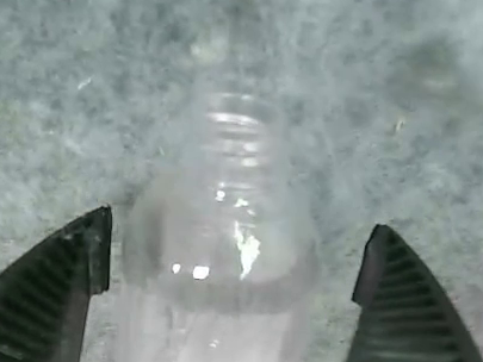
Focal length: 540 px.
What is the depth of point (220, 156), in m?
0.13
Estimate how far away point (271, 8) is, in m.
0.11
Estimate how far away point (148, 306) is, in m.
0.14
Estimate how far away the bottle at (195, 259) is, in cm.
14.0
